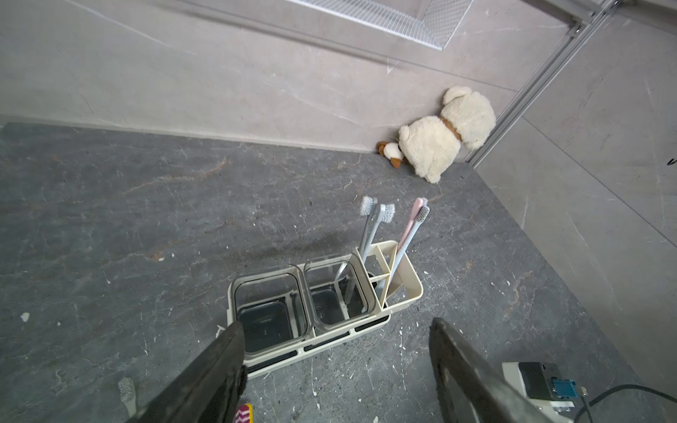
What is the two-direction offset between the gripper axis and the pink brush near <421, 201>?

109 mm right; 50 mm down.

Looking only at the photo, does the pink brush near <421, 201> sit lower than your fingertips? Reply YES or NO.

NO.

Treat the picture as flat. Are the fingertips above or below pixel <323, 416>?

Above.

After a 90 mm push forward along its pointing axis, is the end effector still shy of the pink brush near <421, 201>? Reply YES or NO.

YES.

